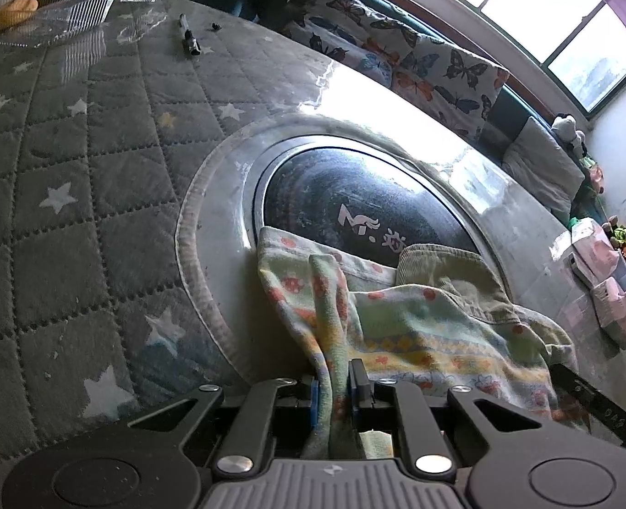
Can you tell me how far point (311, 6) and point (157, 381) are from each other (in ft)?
6.216

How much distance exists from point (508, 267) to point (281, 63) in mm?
368

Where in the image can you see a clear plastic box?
[53, 8]

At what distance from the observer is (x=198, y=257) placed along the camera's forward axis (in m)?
0.181

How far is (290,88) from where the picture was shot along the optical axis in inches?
13.76

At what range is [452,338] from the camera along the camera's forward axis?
199 millimetres

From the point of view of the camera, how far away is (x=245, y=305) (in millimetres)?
178

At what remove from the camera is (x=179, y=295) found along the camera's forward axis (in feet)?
0.536

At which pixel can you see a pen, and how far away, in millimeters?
[189,39], 318 millimeters

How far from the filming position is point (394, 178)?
0.328 meters

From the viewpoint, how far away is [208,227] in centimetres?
19.6

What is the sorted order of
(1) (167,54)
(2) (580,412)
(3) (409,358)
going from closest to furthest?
(3) (409,358)
(2) (580,412)
(1) (167,54)

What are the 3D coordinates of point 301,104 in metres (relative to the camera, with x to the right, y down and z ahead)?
(-0.014, -0.159, 0.336)

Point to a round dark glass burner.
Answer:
(356, 209)

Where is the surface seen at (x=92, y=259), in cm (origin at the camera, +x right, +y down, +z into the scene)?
(-11.5, 0.0, 15.1)

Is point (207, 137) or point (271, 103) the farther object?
point (271, 103)

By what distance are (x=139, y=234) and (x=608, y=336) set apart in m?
0.674

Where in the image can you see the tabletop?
(58, 181)

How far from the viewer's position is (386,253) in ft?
0.835

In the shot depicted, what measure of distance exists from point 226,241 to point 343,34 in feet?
5.658

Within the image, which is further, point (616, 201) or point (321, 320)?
point (616, 201)
